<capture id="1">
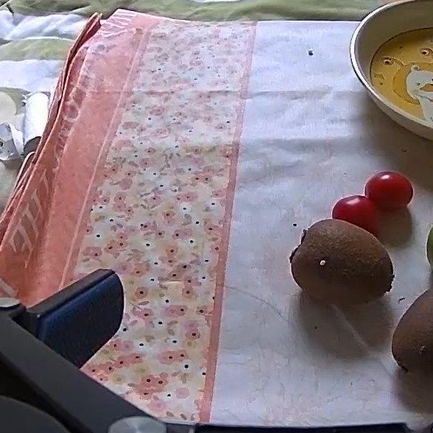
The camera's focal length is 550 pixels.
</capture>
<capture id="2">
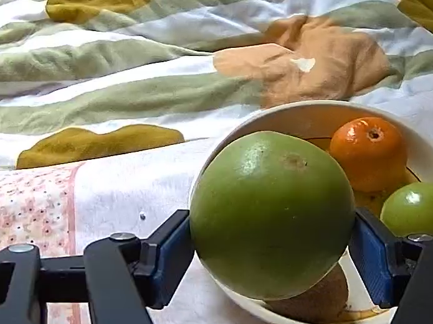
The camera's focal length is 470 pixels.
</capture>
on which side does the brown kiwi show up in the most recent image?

right

